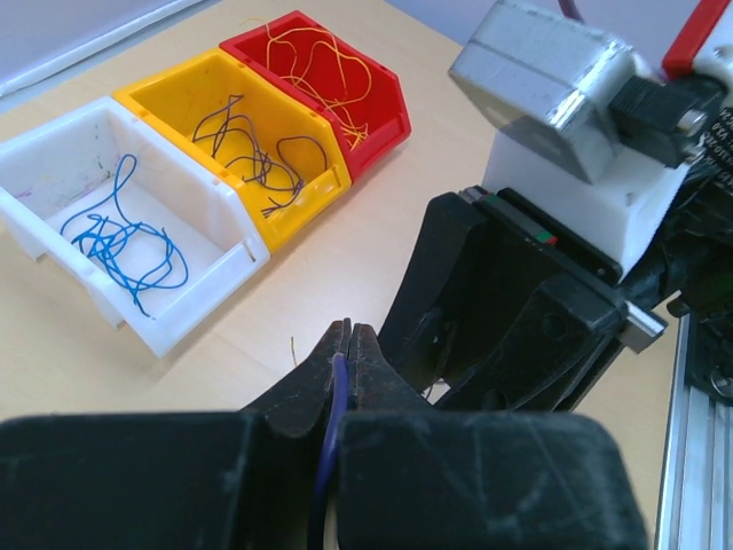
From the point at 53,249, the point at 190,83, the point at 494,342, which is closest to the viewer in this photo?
the point at 494,342

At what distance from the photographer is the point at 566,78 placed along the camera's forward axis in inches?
4.11

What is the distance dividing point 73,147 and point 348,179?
23.3 cm

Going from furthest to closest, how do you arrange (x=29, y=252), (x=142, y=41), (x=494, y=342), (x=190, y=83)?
(x=142, y=41)
(x=190, y=83)
(x=29, y=252)
(x=494, y=342)

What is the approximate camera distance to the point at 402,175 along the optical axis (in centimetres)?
51.5

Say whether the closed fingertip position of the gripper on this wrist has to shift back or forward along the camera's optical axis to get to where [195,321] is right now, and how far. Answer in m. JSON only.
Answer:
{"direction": "forward", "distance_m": 0.186}

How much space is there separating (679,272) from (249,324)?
305 millimetres

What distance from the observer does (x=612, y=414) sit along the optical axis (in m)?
0.42

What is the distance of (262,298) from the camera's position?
0.39m

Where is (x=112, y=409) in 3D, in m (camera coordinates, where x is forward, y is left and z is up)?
(0.318, 0.184, -0.092)

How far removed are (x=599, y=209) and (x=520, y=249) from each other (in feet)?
0.09

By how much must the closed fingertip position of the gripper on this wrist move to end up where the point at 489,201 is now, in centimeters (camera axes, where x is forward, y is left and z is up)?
(0.7, -4.8, 4.4)

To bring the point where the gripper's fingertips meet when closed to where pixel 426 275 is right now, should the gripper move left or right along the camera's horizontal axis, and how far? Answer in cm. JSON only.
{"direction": "right", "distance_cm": 2.7}

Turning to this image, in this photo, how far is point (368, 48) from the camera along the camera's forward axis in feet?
2.06

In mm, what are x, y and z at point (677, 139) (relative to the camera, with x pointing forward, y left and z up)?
(104, -72, 33)

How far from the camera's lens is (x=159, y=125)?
1.177ft

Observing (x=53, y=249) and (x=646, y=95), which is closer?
(x=646, y=95)

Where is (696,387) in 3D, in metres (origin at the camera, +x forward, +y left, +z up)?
(0.469, -0.346, -0.113)

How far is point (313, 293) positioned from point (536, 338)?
29.1 cm

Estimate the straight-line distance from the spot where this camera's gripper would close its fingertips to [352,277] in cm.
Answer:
27.9

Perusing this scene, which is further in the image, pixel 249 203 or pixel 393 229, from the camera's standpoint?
pixel 393 229

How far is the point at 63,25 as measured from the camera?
46.9 cm

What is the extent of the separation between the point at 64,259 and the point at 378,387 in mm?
283

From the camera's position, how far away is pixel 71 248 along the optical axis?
0.29 m

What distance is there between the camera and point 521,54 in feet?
0.36

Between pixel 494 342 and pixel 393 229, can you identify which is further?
pixel 393 229

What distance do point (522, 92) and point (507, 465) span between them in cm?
10.2
